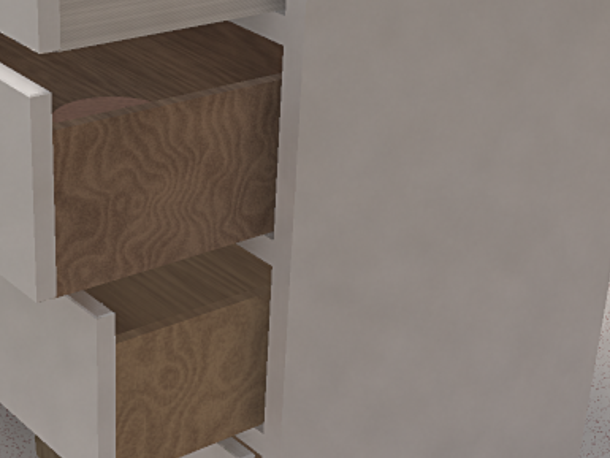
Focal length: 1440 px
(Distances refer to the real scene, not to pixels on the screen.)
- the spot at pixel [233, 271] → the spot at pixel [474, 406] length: 0.213 meters
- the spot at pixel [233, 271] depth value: 1.089 meters
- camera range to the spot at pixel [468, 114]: 0.885 meters
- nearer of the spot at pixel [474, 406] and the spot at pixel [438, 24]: the spot at pixel [438, 24]
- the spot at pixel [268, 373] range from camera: 0.877 meters
